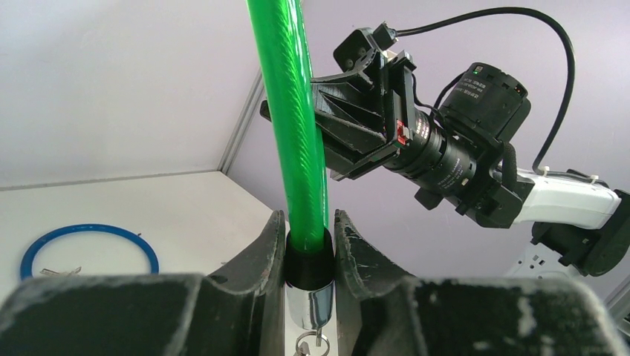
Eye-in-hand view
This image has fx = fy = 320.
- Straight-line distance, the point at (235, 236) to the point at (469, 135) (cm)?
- It comes to 57.7 cm.
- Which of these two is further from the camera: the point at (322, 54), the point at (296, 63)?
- I think the point at (322, 54).
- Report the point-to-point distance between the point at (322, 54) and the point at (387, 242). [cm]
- Close to 54.7 cm.
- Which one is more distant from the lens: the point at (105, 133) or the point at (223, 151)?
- My answer is the point at (223, 151).
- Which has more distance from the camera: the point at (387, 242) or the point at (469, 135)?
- That would be the point at (387, 242).
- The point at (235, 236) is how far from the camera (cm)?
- That's 73.2 cm.
